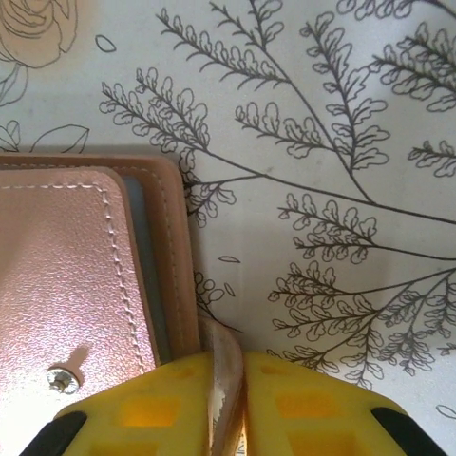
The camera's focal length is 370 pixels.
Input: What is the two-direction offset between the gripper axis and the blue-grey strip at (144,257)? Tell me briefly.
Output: It needs 1.7 centimeters left and 3.3 centimeters up.
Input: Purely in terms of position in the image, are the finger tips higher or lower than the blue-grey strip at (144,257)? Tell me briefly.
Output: In the image, the finger tips appear lower than the blue-grey strip at (144,257).
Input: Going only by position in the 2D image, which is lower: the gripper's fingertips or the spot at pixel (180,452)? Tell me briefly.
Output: In the 2D image, the spot at pixel (180,452) appears lower than the gripper's fingertips.
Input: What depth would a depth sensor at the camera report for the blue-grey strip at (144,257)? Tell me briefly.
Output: Around 7.8 centimeters.
